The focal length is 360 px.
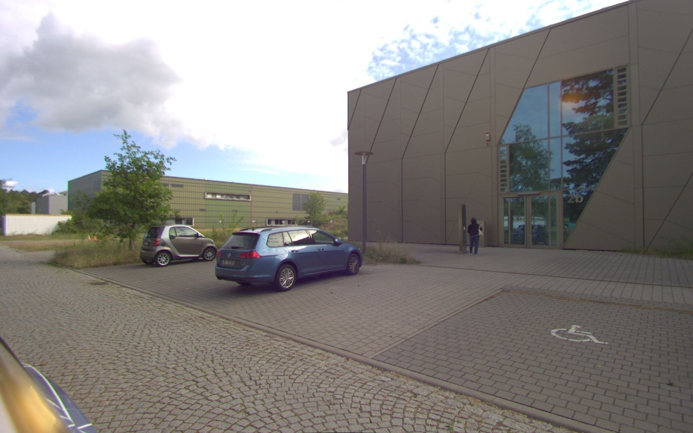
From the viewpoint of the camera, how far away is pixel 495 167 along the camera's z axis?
17.8 meters

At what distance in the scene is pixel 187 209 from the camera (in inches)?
2774

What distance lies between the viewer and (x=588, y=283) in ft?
27.2

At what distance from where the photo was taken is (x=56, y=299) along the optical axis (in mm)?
7572

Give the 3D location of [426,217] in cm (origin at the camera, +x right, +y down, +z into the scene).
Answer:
(476, 9, 2021)

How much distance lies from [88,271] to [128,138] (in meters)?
6.41

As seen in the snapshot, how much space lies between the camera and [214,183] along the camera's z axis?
74959mm

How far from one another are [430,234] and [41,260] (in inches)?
775

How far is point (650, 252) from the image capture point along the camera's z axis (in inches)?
524

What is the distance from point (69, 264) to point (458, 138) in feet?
60.8

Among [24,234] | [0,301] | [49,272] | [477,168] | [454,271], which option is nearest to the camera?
[0,301]

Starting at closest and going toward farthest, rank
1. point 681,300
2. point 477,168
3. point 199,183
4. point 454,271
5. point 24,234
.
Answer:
point 681,300
point 454,271
point 477,168
point 24,234
point 199,183

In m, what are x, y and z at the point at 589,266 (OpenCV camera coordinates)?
(7.53, 1.50, 10.93)

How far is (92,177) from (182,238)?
203 feet

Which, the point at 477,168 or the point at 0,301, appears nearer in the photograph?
the point at 0,301

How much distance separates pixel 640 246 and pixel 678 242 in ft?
5.04

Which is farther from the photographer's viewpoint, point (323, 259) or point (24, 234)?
point (24, 234)

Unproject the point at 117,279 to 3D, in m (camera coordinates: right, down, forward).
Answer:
(-6.80, 1.89, 10.94)

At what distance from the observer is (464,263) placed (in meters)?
12.3

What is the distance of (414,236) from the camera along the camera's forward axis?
814 inches

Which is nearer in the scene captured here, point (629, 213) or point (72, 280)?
point (72, 280)

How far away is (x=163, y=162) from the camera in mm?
16752

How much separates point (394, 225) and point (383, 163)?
3.77m
